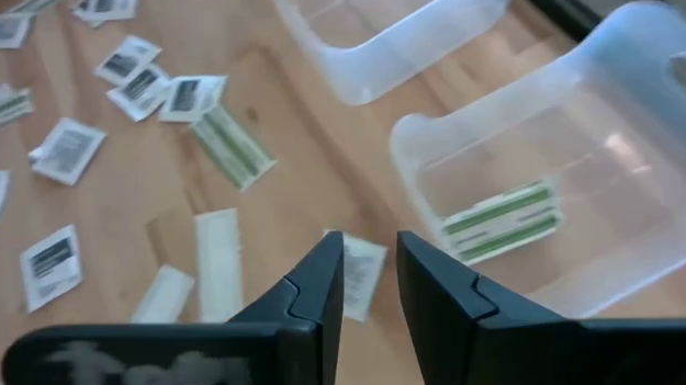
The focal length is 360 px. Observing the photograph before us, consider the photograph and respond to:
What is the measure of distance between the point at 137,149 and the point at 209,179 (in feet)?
0.273

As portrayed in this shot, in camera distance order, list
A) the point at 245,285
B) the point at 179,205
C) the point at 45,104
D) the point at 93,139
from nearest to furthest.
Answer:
the point at 245,285, the point at 179,205, the point at 93,139, the point at 45,104

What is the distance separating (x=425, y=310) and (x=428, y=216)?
7.73 inches

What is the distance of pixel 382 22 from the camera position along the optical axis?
0.345 m

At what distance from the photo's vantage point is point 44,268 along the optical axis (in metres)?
0.301

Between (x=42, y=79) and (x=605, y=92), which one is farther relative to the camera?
(x=42, y=79)

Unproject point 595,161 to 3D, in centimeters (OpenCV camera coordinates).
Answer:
(19.2, -2.3, 27.0)

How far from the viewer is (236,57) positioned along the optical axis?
0.354 m

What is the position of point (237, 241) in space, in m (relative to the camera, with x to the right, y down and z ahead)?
(-0.085, 0.040, 0.287)

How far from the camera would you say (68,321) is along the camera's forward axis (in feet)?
0.928

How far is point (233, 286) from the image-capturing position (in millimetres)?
275

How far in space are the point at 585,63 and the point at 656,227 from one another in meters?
0.127

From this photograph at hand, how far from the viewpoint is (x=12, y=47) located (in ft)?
1.319

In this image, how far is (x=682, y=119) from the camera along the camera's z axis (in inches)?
9.64

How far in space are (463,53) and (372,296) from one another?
22.8 cm

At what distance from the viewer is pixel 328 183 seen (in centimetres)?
29.4

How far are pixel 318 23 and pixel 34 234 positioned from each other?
32.8 centimetres

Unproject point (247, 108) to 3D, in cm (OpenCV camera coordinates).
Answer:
(-8.9, -7.9, 33.1)

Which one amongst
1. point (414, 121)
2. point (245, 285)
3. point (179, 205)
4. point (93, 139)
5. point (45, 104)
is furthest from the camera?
point (45, 104)

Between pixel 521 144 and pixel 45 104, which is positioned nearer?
pixel 521 144

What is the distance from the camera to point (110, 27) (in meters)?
0.393

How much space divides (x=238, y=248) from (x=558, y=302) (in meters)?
0.235
